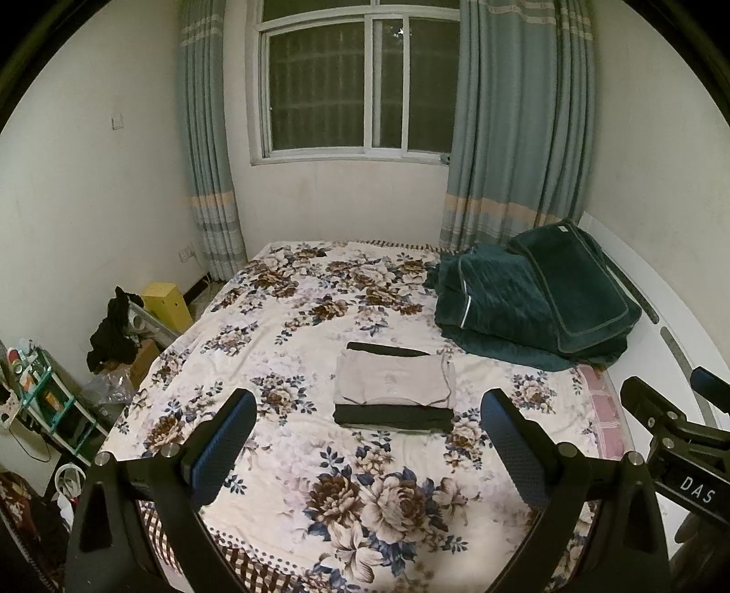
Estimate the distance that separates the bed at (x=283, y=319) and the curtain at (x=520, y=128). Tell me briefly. My estimate is 1.618 metres.
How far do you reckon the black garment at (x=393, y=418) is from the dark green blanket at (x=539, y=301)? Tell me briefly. The distance is about 0.714 metres.
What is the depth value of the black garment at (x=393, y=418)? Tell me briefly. It's 0.684 metres away.
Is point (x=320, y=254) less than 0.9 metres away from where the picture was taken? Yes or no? no
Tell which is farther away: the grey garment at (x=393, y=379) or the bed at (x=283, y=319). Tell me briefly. It would be the bed.
